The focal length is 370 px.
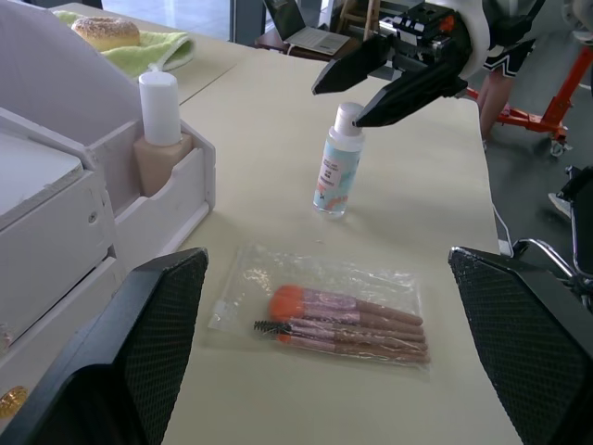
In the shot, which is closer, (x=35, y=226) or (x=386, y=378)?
(x=35, y=226)

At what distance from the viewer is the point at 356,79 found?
0.306 m

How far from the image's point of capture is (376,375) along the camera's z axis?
23.1cm

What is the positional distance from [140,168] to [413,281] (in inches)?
8.96

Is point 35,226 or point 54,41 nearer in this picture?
point 35,226

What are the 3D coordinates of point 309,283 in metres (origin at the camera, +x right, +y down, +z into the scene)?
(0.011, 0.048, 0.281)

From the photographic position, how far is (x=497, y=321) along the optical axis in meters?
0.079

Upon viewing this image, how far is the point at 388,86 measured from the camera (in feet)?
0.840

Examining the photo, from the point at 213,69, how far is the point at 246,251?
15.29 inches

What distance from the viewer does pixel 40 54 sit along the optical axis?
0.848ft

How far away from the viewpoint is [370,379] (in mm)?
229

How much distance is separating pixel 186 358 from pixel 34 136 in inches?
5.72

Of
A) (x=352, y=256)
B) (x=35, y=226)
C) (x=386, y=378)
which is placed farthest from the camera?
(x=352, y=256)

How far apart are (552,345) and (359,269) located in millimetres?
236

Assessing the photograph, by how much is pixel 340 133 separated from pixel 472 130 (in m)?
0.323

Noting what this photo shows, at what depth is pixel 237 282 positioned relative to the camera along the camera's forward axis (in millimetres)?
274

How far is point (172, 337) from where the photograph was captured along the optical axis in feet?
0.249

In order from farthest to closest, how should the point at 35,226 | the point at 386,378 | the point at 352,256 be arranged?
the point at 352,256
the point at 386,378
the point at 35,226

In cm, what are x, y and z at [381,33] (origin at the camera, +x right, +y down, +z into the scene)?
(7.0, -15.1, 29.5)

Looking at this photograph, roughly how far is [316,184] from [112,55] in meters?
0.339

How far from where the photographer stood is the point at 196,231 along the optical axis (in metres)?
0.308

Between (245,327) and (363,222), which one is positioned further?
(363,222)

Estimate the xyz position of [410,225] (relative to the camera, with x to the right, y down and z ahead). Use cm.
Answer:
(10.9, 0.5, 34.7)
